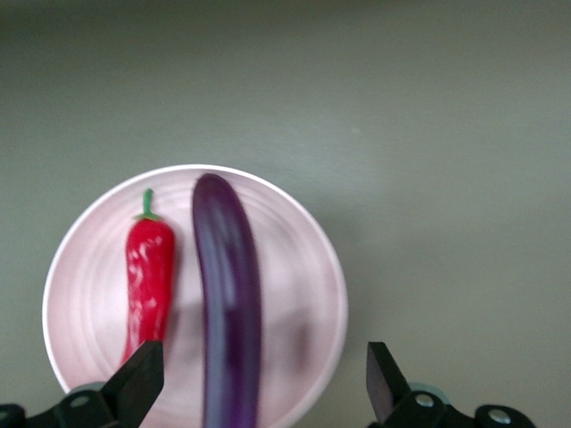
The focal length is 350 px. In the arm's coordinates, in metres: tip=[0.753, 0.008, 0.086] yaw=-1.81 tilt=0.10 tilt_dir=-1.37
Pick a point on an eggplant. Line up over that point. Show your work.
Eggplant: at (230, 293)
Where the gripper would land: (264, 312)
Gap right in the picture ≈ -0.019 m
Gap up in the picture ≈ 0.016 m
Picture right, in the arm's axes = (cos(yaw), sin(yaw)) = (cos(-1.81), sin(-1.81)) = (-0.237, -0.972)
Picture up, in the arm's axes = (-sin(yaw), cos(yaw)) = (0.972, -0.237)
Move = gap right × picture right + gap up × picture up = -0.019 × (-0.237, -0.972) + 0.016 × (0.972, -0.237) = (0.020, 0.015) m
New position = tip + move = (0.753, 0.008) + (0.020, 0.015) = (0.773, 0.023) m
Distance to move = √(0.020² + 0.015²) = 0.025 m
Already lined up (within 0.02 m)? 0.025 ≥ 0.02, so no
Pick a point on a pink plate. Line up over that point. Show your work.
Pink plate: at (302, 293)
Where the gripper would land: (264, 312)
Gap right in the picture ≈ 0.029 m
Gap up in the picture ≈ 0.002 m
Picture right, in the arm's axes = (cos(yaw), sin(yaw)) = (cos(-1.81), sin(-1.81)) = (-0.237, -0.972)
Picture up, in the arm's axes = (-sin(yaw), cos(yaw)) = (0.972, -0.237)
Move = gap right × picture right + gap up × picture up = 0.029 × (-0.237, -0.972) + 0.002 × (0.972, -0.237) = (-0.005, -0.029) m
New position = tip + move = (0.753, 0.008) + (-0.005, -0.029) = (0.748, -0.021) m
Distance to move = √((-0.005)² + (-0.029)²) = 0.029 m
Already lined up (within 0.02 m)? 0.029 ≥ 0.02, so no
